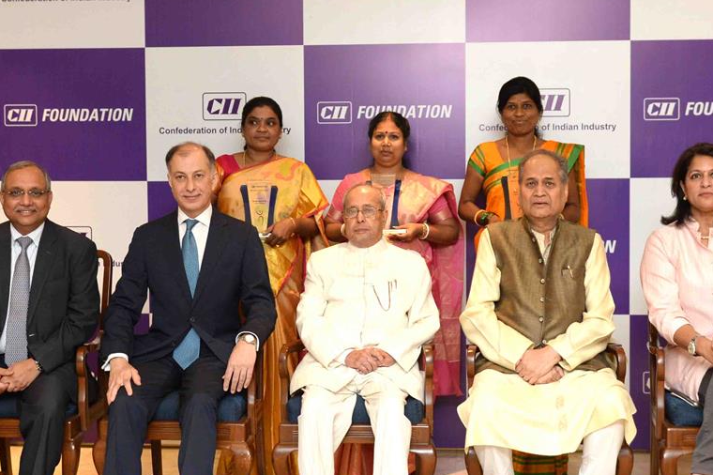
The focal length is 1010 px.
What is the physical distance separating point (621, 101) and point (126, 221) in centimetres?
260

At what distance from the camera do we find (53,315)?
13.1ft

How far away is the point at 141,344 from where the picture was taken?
4.01 metres

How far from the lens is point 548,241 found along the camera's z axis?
3.93m

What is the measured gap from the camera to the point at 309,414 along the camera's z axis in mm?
3658

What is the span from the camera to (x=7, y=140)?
5.34m

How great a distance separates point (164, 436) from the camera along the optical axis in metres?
3.78

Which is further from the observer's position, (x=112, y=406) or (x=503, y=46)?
(x=503, y=46)

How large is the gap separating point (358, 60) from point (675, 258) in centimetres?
206

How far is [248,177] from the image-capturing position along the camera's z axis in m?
4.78

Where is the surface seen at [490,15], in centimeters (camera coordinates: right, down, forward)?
(68, -112, 514)

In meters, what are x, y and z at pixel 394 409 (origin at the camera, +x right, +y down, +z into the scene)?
(0.14, 0.62, 3.64)

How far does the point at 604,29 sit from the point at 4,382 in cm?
326

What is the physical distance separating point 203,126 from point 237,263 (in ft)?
4.86

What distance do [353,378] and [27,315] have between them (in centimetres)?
131

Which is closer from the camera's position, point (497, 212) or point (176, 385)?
point (176, 385)

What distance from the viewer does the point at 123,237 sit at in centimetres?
531

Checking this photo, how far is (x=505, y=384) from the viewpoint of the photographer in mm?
3669

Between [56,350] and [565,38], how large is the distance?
288 cm

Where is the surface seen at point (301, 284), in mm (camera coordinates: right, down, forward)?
(-258, 225, 4797)

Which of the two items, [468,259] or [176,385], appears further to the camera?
[468,259]
